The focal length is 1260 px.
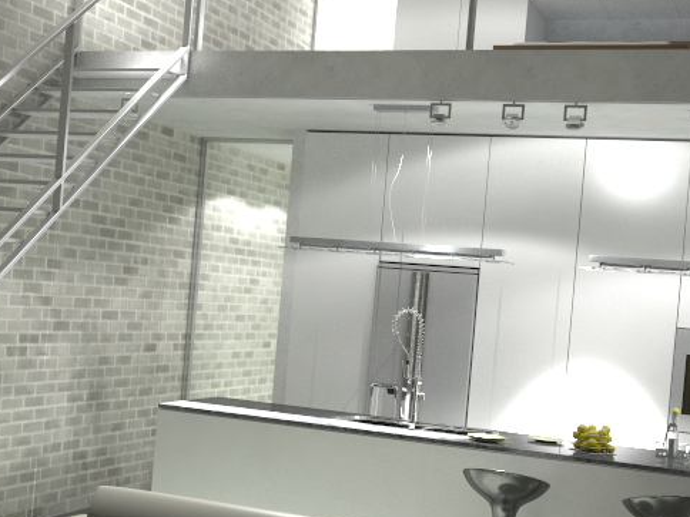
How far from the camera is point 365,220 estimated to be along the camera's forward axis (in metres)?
9.54

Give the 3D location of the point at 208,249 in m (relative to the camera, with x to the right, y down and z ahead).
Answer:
(-1.15, -0.07, 10.67)

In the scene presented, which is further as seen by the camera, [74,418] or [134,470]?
[134,470]

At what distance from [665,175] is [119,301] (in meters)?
4.05

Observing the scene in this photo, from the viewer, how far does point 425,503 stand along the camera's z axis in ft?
24.0

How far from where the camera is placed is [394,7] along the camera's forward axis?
1273 cm

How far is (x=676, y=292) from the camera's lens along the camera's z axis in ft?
28.8

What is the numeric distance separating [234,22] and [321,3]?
1.98 meters

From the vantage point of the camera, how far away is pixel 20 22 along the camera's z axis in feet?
26.7

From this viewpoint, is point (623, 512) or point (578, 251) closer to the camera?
point (623, 512)

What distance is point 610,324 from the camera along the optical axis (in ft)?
29.2

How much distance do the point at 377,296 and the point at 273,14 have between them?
376 centimetres

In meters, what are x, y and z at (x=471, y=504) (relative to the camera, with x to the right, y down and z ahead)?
(0.71, 1.40, 7.23)

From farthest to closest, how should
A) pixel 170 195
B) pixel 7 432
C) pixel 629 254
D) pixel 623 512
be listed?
pixel 170 195
pixel 629 254
pixel 7 432
pixel 623 512

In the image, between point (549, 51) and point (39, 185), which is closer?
point (39, 185)

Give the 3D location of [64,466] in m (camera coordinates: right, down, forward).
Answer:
(-2.03, 1.51, 8.97)

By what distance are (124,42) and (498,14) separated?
12.1 ft

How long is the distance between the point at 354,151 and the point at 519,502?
12.2ft

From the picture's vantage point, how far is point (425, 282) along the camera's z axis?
9292 millimetres

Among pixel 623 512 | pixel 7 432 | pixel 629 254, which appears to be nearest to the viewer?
pixel 623 512

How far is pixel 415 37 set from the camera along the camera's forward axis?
462 inches

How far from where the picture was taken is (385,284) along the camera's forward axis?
9423 mm

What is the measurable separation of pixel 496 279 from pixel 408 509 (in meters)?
2.36
